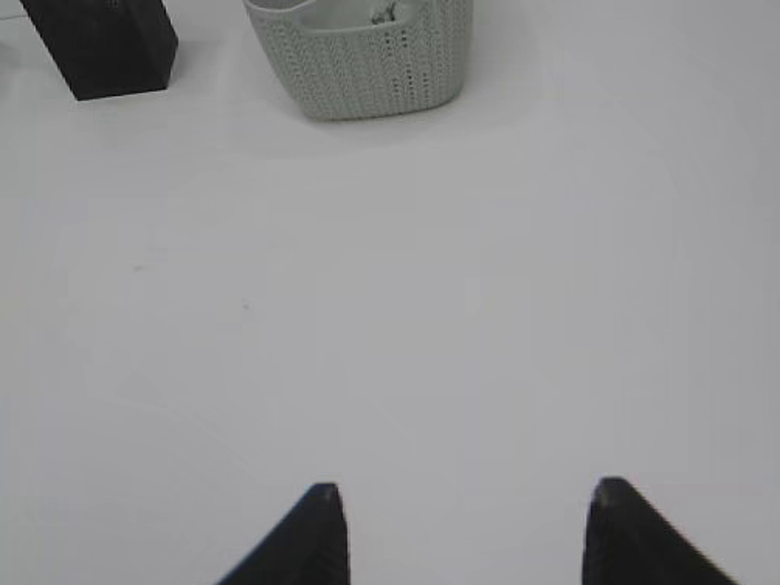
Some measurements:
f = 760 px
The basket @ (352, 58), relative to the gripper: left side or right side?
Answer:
left
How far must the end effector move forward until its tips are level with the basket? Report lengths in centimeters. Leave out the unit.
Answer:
43.3
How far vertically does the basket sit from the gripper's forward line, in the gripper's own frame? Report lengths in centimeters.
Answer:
3.6 up
